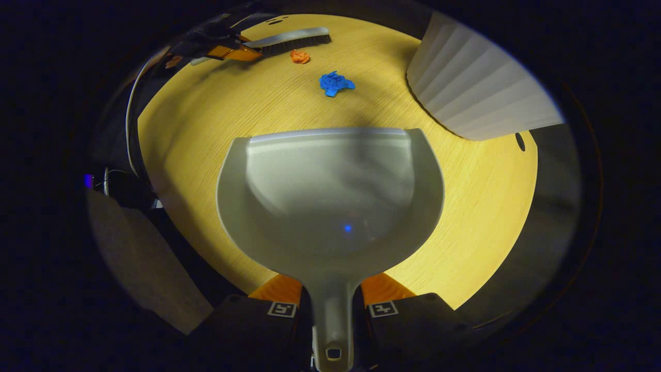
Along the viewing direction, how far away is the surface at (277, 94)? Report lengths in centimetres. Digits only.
19.1
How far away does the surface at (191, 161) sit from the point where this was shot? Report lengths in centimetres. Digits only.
19.7
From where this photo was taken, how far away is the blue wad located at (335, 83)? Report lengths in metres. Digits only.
0.174
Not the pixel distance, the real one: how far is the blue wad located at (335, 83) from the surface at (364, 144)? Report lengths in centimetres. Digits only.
10.7
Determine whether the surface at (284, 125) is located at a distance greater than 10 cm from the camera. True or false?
true
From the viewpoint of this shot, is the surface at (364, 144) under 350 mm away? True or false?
true
